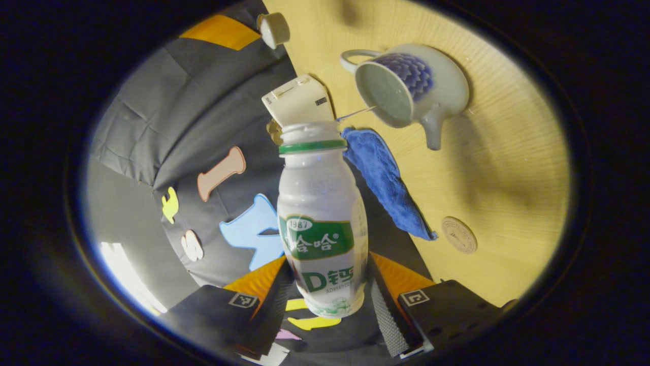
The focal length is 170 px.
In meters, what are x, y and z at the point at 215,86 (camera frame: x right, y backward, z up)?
(-0.408, -0.380, 0.422)

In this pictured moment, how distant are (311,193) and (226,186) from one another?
74.9cm

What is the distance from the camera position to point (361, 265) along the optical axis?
0.355 ft

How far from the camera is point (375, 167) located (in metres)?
0.42

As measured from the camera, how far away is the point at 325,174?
90mm

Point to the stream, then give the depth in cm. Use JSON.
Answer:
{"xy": [356, 113], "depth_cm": 34.9}

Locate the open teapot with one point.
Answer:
(406, 88)

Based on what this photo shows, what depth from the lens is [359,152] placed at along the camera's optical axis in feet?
1.50

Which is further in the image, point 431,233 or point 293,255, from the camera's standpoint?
point 431,233

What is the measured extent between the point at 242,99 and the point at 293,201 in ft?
2.52

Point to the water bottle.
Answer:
[321,219]

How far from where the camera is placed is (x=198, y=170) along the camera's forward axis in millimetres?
684

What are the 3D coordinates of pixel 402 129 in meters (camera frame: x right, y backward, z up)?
(0.128, -0.235, 0.108)

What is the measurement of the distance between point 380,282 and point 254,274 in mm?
92

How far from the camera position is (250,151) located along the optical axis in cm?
66.3

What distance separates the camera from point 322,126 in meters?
0.09

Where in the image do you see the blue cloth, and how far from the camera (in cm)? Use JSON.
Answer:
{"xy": [386, 178], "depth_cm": 39.5}

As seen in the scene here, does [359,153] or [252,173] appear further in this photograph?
[252,173]

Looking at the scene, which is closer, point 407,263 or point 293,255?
point 293,255

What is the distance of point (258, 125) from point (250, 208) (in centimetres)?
43.1

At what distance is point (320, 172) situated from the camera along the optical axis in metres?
0.09
